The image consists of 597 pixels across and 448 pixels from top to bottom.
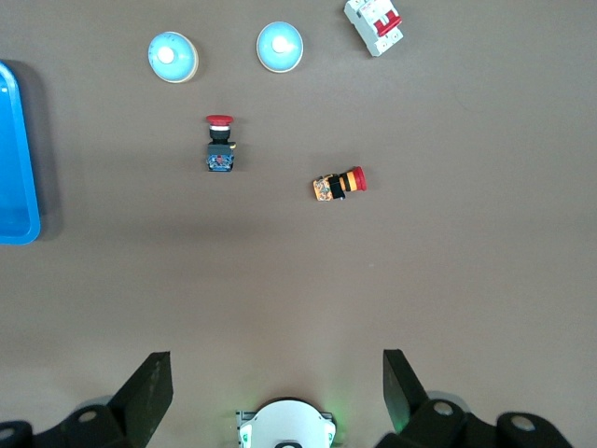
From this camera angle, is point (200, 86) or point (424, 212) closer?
point (200, 86)

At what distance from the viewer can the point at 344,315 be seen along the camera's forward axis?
64.5 centimetres

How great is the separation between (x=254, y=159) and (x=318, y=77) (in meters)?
0.150

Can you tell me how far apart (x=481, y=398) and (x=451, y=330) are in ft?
0.601

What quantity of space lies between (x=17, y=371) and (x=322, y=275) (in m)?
0.586

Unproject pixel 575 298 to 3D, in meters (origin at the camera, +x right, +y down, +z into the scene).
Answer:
(0.502, 0.133, 0.654)

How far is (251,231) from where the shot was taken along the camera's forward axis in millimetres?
586

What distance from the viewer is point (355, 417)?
0.724 m

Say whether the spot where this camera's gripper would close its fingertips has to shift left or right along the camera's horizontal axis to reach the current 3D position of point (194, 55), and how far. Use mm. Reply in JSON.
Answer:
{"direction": "left", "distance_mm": 132}

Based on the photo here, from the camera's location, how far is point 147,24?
1.591 feet

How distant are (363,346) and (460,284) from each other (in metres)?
0.208

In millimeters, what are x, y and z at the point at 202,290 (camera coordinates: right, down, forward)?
(-167, 112, 617)

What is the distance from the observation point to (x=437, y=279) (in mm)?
629

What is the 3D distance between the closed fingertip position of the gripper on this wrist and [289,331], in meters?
0.505

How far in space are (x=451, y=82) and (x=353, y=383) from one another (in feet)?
1.821

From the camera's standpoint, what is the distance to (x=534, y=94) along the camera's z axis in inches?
21.11

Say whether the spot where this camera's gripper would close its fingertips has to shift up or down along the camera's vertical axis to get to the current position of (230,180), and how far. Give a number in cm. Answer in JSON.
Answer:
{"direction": "up", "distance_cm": 12.9}

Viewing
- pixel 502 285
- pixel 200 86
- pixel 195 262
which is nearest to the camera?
pixel 200 86

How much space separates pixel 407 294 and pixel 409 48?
0.396 meters

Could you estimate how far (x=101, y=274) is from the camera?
1.967ft

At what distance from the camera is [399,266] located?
0.618 meters

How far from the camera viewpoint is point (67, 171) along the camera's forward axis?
1.779 ft

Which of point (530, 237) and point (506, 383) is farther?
point (506, 383)

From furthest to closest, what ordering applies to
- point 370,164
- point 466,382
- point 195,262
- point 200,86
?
point 466,382 > point 195,262 > point 370,164 > point 200,86

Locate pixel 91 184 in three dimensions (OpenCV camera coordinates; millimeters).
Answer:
(-321, -63, 550)

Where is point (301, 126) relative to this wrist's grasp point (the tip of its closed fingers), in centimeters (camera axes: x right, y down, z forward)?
(1.2, -20.7, 37.3)

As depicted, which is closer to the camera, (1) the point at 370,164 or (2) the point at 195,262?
(1) the point at 370,164
